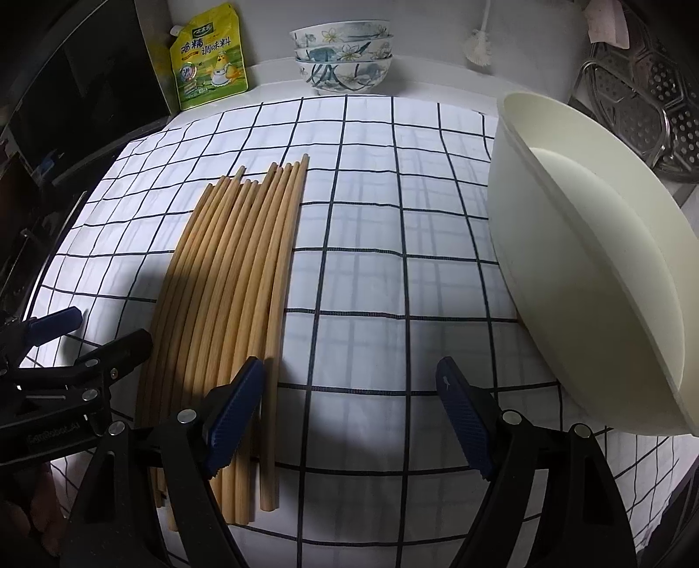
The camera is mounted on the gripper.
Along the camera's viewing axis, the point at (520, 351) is 13 cm out.
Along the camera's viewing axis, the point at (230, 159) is 21 cm out.
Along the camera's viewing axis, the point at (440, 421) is 11 cm out.
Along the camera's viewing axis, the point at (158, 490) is 9 cm out.
